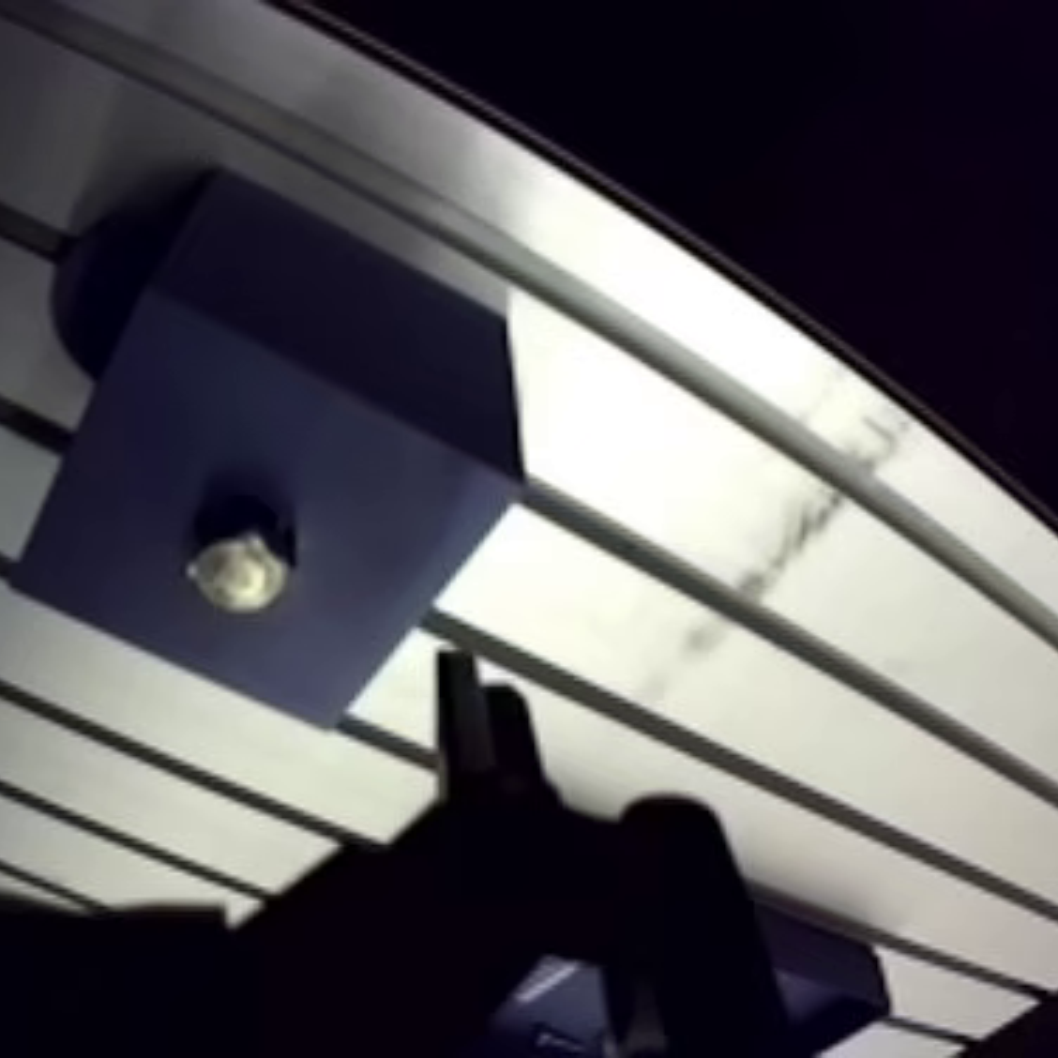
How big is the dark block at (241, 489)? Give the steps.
Real span ≈ 9.6 cm
Endpoints: (164, 657), (356, 241)
Span in pixels = √((356 - 164)² + (657 - 241)²) = 458 px
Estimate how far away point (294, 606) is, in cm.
20.6
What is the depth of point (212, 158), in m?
0.223
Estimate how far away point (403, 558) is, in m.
0.198
